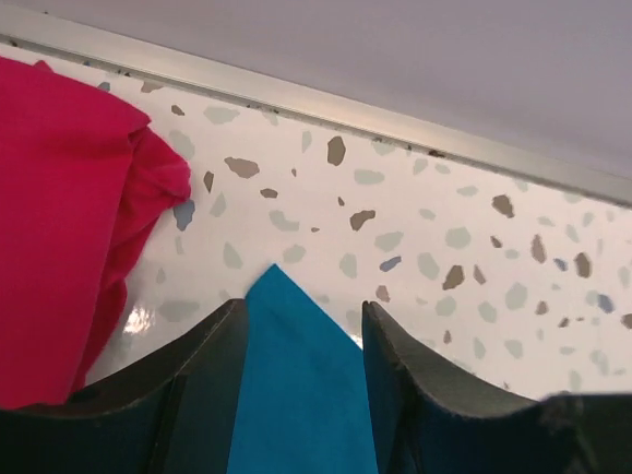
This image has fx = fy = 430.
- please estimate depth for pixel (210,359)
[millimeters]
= 97
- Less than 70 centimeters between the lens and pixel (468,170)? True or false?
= true
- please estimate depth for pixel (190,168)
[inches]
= 9.8
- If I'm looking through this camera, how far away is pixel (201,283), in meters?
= 0.239
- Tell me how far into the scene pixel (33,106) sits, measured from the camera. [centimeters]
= 19.4
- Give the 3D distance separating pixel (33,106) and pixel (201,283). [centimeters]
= 11.6
